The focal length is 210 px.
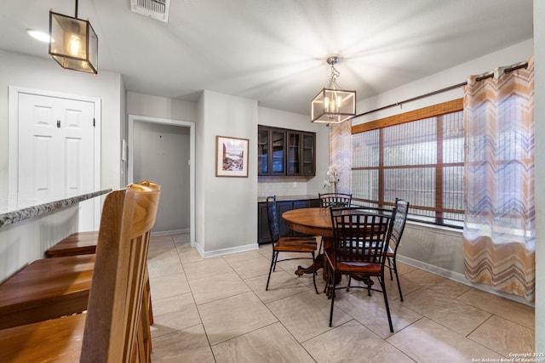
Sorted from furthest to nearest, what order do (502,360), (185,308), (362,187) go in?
(362,187), (185,308), (502,360)

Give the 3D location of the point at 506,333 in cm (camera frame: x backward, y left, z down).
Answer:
(-166, -184, 120)

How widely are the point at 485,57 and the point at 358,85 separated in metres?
1.35

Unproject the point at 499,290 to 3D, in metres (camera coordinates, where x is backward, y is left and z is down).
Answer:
(-2.17, -2.33, 1.12)

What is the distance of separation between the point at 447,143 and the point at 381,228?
74.2 inches

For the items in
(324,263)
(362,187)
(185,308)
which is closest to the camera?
(185,308)

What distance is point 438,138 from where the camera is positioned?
2.77 metres

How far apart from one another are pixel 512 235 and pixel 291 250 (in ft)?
7.21

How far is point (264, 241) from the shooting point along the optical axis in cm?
389

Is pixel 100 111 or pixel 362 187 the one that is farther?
pixel 362 187

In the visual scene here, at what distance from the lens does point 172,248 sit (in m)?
3.69

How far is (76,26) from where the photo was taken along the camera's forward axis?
4.42ft

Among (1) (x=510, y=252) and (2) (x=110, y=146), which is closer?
(1) (x=510, y=252)

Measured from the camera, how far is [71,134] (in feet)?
8.35

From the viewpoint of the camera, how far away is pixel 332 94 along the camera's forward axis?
229cm

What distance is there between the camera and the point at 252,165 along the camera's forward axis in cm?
370

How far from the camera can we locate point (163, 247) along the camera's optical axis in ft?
12.2

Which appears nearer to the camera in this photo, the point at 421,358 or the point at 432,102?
the point at 421,358

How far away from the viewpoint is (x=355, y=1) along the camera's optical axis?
1631 millimetres

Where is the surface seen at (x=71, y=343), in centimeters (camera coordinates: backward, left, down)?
(-56, 53, 43)

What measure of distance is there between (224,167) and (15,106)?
2.39m

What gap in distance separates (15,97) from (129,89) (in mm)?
1228

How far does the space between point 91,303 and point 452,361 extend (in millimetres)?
2101
